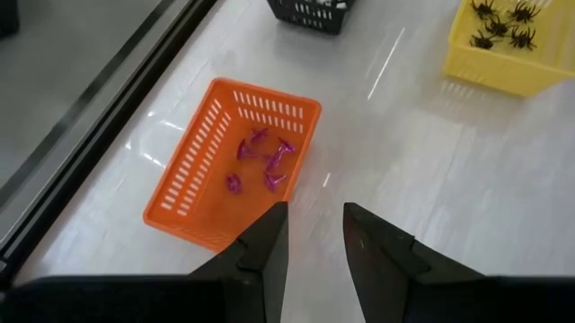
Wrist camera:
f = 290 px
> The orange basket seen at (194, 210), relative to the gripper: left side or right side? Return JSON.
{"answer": "left"}
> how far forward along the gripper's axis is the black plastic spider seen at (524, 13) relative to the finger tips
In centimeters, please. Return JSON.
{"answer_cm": 27.9}
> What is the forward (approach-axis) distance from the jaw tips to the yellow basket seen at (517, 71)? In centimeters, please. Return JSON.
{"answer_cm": 18.8}
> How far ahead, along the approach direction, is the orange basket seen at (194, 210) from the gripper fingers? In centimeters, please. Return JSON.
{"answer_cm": 16.5}
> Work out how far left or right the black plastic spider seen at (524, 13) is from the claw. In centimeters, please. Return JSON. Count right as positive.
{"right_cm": 26.1}
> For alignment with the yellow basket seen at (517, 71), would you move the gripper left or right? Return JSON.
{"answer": "right"}
